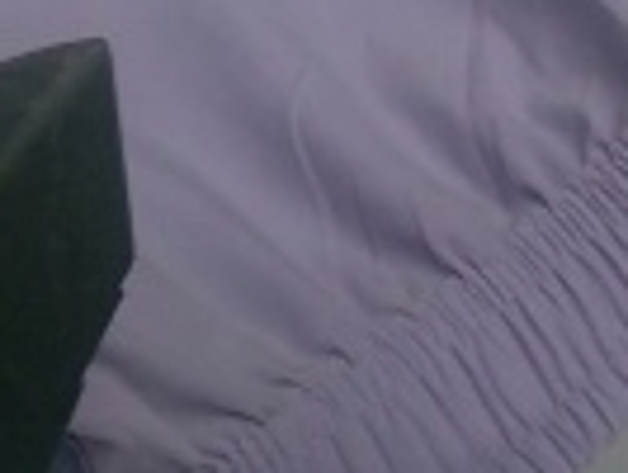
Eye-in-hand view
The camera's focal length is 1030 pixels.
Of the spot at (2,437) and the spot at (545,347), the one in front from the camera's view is the spot at (2,437).
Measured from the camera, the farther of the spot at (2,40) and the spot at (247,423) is the spot at (2,40).
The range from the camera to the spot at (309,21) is 22.1 cm.
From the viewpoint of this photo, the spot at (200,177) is 19.4 cm away.
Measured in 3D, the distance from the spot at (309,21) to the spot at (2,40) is 6.3 cm.
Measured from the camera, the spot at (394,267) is 17.8 cm away.
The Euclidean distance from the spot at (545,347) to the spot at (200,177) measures 7.1 cm.
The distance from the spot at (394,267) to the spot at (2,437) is 10.4 cm.
